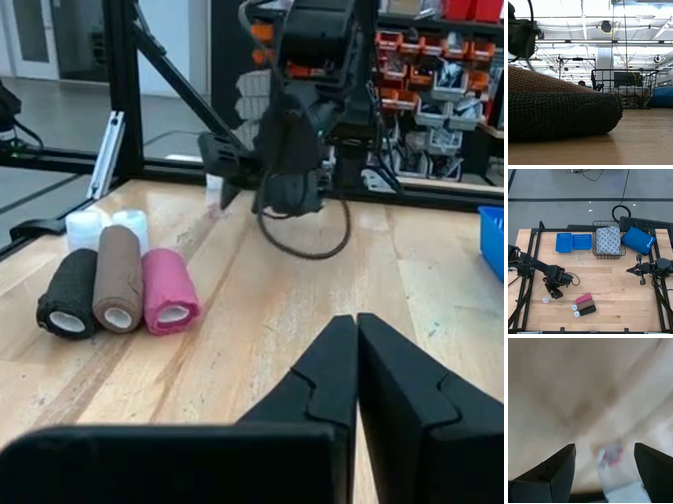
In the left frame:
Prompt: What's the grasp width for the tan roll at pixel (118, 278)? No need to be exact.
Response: 4 centimeters

